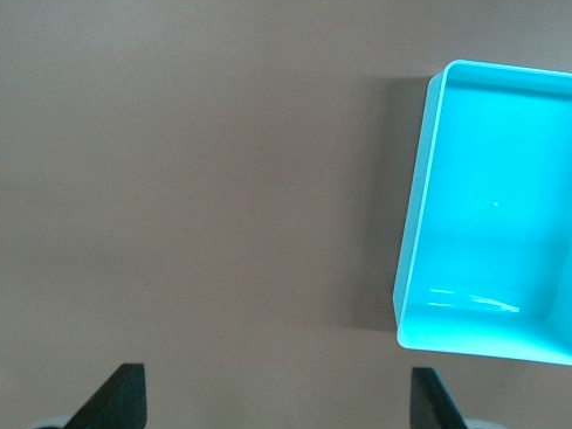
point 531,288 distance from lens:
593 mm
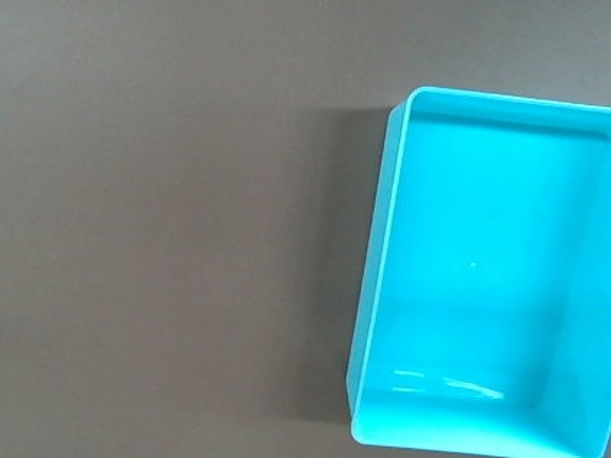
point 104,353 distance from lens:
579 mm
